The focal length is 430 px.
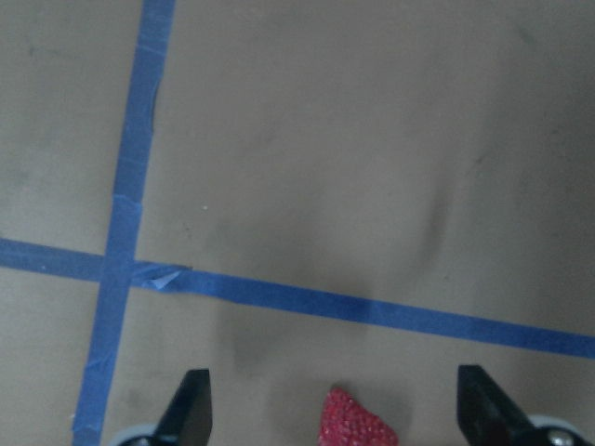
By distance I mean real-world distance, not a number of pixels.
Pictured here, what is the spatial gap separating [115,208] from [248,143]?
0.05 m

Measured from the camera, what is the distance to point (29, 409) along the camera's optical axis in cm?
15.5

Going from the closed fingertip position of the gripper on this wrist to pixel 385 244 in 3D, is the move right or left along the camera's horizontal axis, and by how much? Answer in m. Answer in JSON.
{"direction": "right", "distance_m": 0.021}

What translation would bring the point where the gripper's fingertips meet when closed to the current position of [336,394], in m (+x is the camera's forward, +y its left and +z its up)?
(0.004, -0.002, -0.007)

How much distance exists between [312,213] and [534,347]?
4.34 inches

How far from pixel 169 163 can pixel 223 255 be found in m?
0.04

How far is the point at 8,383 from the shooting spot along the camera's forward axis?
15.3 cm

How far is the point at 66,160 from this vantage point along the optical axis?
0.14 m

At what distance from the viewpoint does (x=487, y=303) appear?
0.17 m

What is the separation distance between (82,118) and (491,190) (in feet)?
0.49

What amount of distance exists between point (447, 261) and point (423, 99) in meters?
0.06

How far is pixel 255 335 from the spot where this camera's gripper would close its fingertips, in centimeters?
3.3

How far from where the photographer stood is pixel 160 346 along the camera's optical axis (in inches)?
6.23

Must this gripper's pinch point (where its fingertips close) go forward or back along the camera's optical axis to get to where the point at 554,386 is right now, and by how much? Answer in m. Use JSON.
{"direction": "forward", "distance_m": 0.023}

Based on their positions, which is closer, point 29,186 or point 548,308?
point 29,186

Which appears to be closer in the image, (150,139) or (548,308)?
(150,139)

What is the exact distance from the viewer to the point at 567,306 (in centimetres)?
17.8

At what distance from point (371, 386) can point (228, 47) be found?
0.451 feet

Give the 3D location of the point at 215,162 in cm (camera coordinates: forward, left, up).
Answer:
(15.0, 2.9, 2.2)

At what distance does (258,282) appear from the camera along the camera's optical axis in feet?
0.52

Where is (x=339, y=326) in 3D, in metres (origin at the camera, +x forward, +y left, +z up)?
(0.166, -0.016, -0.039)

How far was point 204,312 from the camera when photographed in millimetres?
158

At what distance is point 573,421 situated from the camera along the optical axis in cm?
18.8

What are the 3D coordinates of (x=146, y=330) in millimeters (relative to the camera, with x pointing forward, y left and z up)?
(157, 55, -38)

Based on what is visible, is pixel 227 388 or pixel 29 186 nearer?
pixel 29 186
